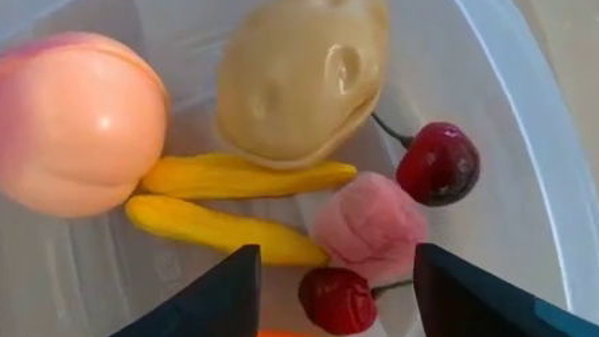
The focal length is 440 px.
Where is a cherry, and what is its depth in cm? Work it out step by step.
Pixel: (438, 166)
Edges: (419, 203), (428, 123)
Apparent span = √((428 − 419)² + (203 − 123)²) = 81 px
Real span ≈ 2.3 cm
Depth = focal length × real span ÷ apparent span = 440 × 2.3 ÷ 81 = 12.5 cm
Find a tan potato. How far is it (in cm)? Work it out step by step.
Pixel: (303, 59)
Edges: (218, 70), (384, 70)
Apparent span = 384 − 218 = 166 px
Real span ≈ 4.4 cm
Depth = focal length × real span ÷ apparent span = 440 × 4.4 ÷ 166 = 11.7 cm
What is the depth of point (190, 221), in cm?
13.2
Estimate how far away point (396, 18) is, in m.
0.137
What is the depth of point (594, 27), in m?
0.134
